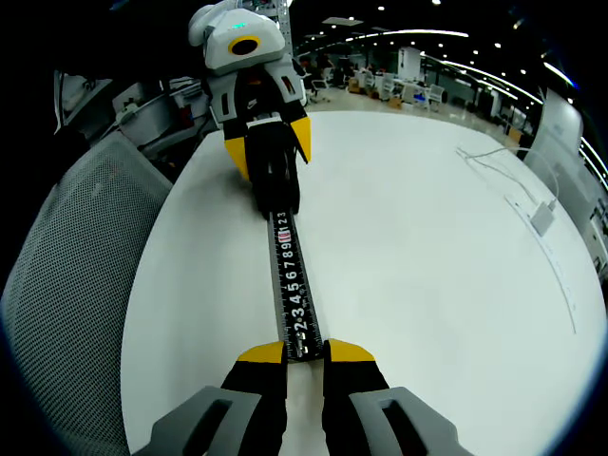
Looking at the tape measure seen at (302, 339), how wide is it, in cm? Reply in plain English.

The span of the tape measure seen at (302, 339) from edge to edge is 2.4 cm.

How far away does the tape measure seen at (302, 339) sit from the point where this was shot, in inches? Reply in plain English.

Measured from the camera, the tape measure seen at (302, 339) is 4.5 in away.

